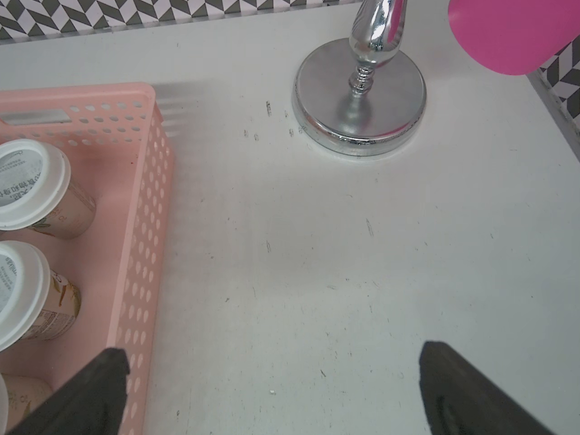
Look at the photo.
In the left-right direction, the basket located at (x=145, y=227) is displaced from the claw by 0.09 m to the left.
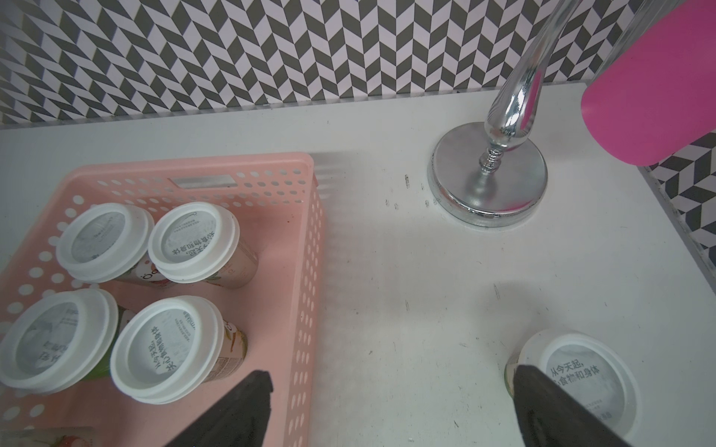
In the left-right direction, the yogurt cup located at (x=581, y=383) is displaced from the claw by 0.14 m to the right.
